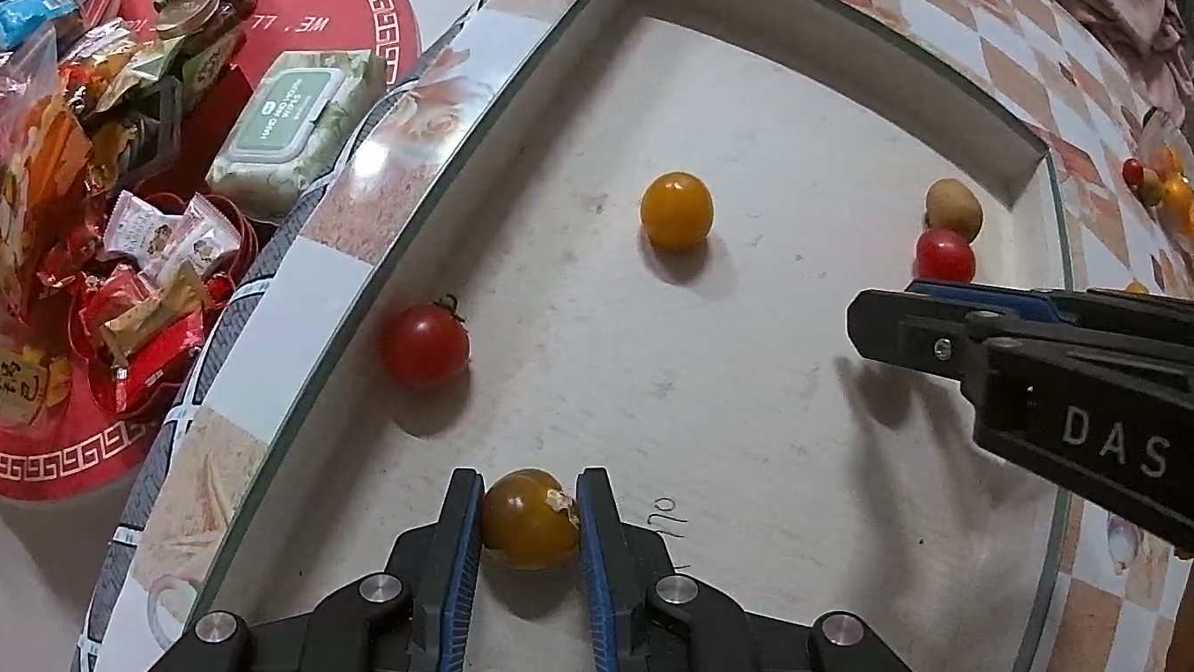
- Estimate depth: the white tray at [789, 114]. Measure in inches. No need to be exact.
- ~7 in
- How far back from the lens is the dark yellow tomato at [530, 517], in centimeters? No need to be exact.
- ~11 cm
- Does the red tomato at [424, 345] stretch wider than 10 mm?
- Yes
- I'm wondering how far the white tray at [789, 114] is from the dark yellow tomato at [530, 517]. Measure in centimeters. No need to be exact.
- ~18 cm
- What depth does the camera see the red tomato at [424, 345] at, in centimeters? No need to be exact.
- ~13 cm
